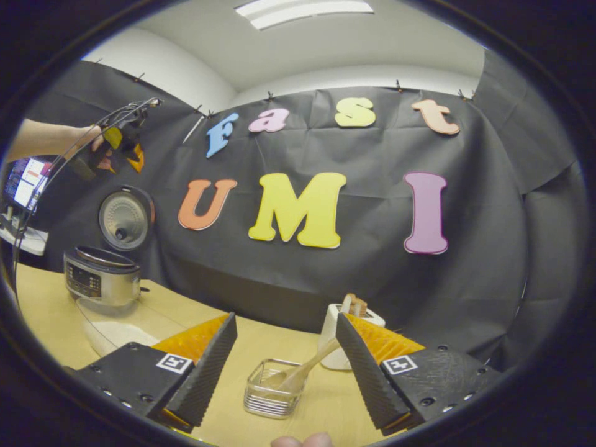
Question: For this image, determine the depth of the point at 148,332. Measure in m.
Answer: 0.338 metres.

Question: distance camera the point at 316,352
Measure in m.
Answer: 0.463 metres.

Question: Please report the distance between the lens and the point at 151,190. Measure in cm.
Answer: 103.5 centimetres.

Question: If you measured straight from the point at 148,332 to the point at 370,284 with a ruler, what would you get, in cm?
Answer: 67.9 centimetres.

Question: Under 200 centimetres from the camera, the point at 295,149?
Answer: Yes.

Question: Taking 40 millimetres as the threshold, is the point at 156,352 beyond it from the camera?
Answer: Yes.

